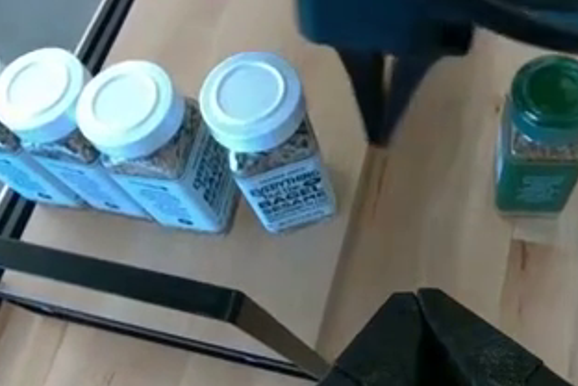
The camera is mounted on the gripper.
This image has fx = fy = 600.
Input: Keeping the green-lidded jar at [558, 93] where it is, which way must the white round lid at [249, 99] be moved to reach it, right or left?
Output: right
Input: Does the white round lid stay within the width that fits between gripper fingers opened to 2.4 centimetres?
Output: no
